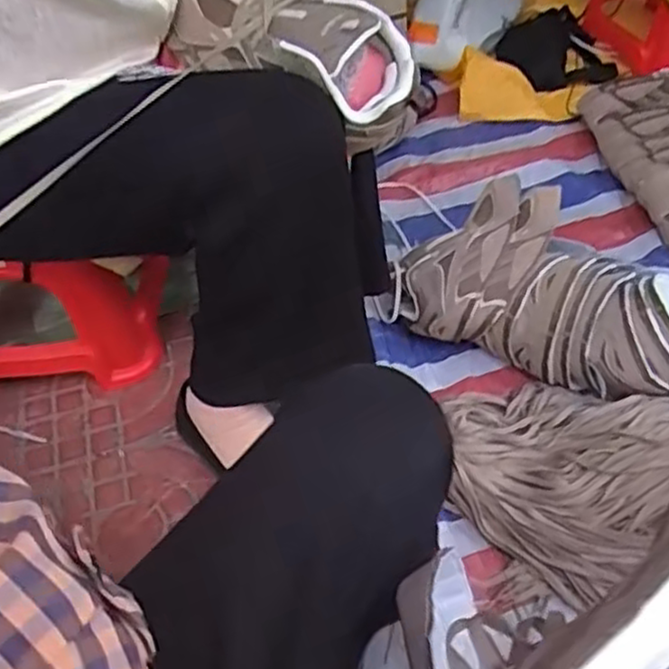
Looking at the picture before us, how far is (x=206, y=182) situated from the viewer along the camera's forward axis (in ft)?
2.296

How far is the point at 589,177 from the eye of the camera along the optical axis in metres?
1.330

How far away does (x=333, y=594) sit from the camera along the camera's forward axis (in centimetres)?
39.3

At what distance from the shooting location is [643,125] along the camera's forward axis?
127.5 centimetres

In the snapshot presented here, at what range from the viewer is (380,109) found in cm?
74.9

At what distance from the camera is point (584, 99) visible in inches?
57.57

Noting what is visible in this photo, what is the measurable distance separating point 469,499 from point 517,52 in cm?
122.4

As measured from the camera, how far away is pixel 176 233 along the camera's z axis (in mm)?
735

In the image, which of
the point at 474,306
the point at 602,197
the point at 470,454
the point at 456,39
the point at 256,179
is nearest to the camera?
the point at 256,179

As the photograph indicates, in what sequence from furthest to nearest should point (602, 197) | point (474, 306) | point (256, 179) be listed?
point (602, 197), point (474, 306), point (256, 179)

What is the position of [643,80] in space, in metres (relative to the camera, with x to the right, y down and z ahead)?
(0.582, -0.478, 1.321)

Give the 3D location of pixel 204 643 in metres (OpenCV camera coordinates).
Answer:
(-0.067, 0.161, 0.381)

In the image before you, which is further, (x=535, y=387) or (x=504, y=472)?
(x=535, y=387)

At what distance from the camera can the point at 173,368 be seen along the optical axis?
1.080 m

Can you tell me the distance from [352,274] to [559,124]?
0.848 metres

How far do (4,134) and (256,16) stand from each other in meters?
0.274

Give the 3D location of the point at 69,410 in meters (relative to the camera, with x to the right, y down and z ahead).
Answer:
(-0.376, 0.108, 1.063)

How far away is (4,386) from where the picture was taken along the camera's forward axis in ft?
3.408

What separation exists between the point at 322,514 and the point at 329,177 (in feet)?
1.422

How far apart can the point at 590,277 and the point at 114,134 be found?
1.998ft

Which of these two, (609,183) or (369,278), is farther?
(609,183)

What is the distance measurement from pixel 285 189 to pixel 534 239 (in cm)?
41.7

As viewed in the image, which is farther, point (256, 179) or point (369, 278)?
point (369, 278)
